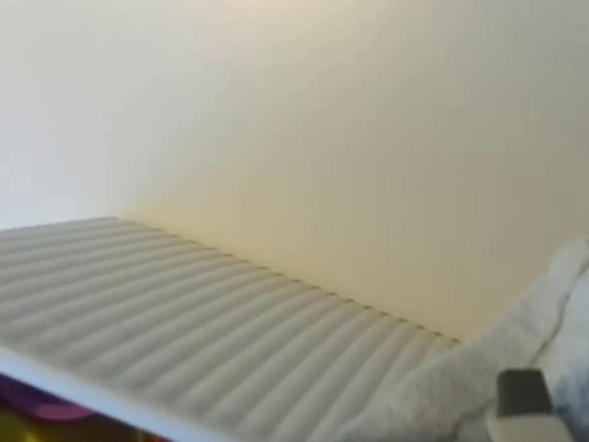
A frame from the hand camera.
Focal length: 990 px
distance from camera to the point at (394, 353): 250 millimeters
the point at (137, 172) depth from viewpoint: 321 millimeters
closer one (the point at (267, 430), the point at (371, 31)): The point at (267, 430)
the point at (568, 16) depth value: 280 millimeters
